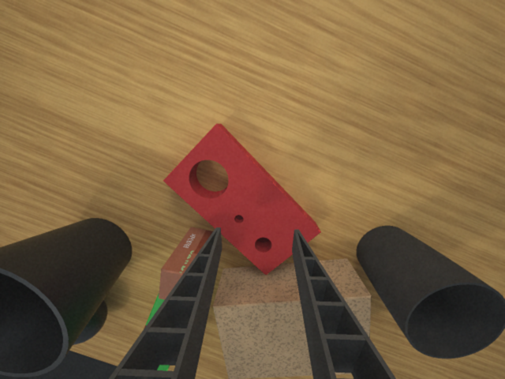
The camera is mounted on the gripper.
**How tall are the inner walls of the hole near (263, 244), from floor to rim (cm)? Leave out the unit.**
1.6

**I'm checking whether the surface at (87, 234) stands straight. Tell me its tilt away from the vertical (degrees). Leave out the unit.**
9

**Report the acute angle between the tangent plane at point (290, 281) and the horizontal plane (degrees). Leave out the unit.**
90

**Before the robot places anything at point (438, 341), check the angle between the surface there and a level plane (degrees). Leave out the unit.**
89

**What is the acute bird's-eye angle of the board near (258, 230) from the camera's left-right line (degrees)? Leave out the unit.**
46

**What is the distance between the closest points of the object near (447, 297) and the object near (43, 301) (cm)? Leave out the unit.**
18.7

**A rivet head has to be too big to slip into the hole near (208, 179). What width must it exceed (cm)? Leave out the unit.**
2.9

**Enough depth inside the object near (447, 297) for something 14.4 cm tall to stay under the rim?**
No.

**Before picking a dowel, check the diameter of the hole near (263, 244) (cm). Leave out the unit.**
1.4

